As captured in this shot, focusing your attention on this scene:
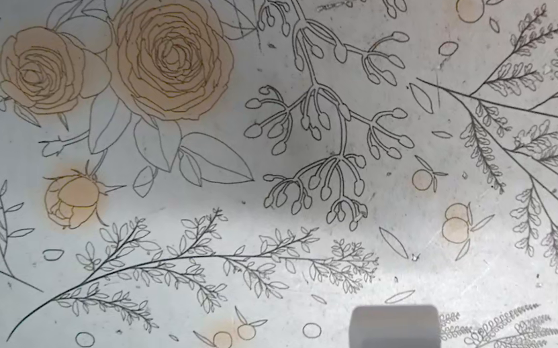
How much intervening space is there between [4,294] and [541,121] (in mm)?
190

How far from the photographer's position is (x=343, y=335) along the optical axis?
163 mm

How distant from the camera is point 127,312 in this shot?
0.581 feet

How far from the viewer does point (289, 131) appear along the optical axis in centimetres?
15.1

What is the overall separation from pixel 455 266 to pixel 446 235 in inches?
0.43

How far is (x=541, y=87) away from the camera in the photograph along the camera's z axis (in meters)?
0.13

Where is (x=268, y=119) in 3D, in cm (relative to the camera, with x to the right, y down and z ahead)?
(-0.2, -1.7, 15.2)

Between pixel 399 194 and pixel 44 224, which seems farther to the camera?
pixel 44 224

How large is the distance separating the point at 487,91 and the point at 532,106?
1.6 centimetres

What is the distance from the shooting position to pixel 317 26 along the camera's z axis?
14.2cm

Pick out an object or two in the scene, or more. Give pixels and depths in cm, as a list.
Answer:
- white drive [393,341]: 8.6 cm

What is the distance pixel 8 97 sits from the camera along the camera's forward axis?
0.17 m

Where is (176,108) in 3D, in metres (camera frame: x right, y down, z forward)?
(-0.031, -0.020, 0.157)

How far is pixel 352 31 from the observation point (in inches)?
5.50

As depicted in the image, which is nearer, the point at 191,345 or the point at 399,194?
the point at 399,194

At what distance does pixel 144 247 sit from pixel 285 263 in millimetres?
48

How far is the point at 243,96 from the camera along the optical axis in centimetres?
15.2
